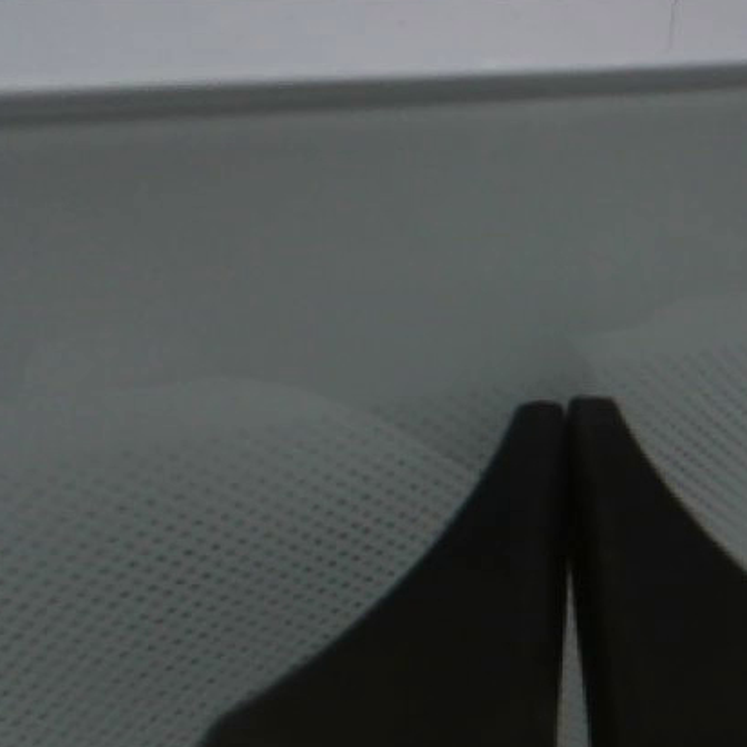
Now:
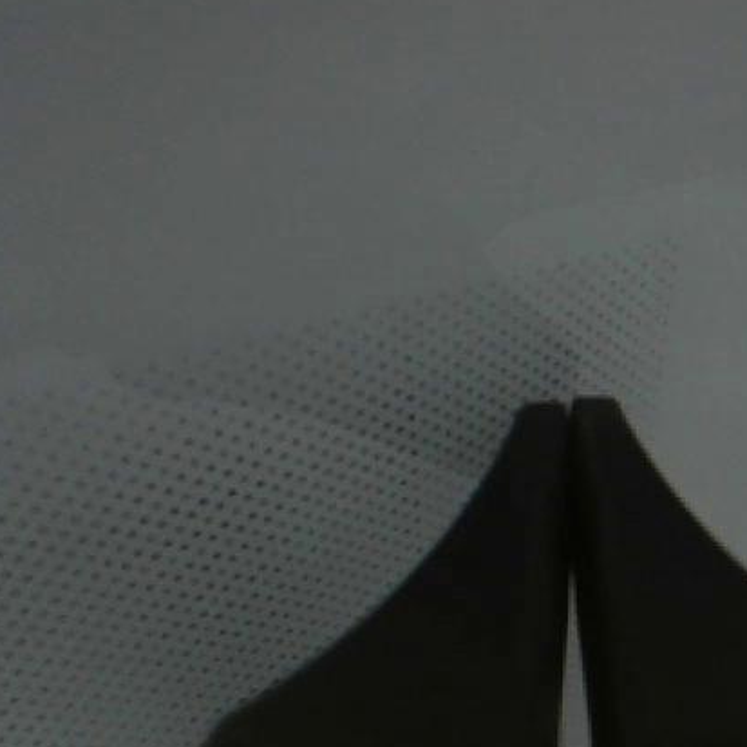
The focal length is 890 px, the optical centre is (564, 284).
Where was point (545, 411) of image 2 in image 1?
on the gripper
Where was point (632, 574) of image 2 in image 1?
on the gripper
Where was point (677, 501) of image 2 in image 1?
on the gripper
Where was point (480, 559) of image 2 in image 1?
on the gripper
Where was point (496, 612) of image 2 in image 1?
on the gripper
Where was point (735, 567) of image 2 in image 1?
on the gripper
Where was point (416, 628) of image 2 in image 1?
on the gripper
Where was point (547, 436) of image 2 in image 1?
on the gripper
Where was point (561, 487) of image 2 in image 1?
on the gripper
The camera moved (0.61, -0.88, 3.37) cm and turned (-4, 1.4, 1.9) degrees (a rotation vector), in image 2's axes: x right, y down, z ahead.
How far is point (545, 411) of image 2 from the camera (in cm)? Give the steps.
In image 1: it moves with the camera, so can't triangulate
Estimated depth: about 11.4 cm
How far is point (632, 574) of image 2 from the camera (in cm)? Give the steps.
In image 1: it moves with the camera, so can't triangulate
Estimated depth: about 7.7 cm
